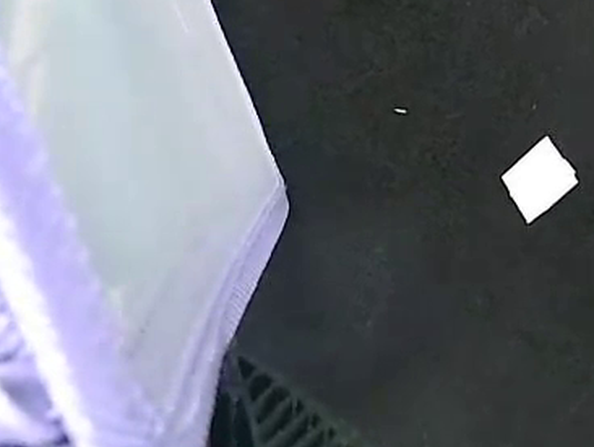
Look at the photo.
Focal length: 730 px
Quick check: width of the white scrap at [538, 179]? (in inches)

1.0

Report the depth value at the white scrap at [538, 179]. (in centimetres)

27.3

